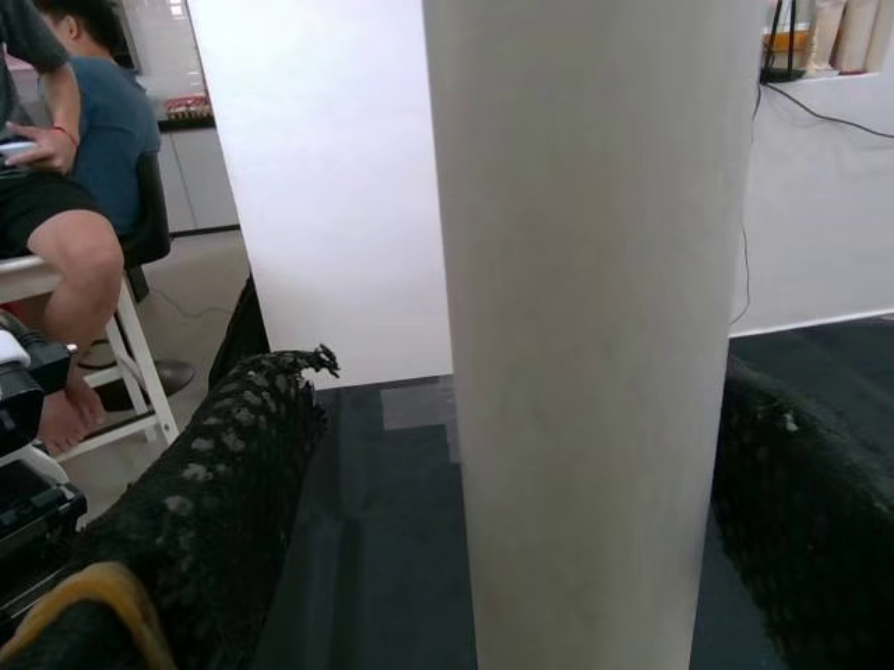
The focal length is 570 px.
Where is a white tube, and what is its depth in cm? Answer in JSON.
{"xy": [594, 119], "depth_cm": 5.6}
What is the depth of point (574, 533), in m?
0.068
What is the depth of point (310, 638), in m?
0.256
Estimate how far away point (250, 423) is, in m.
0.074
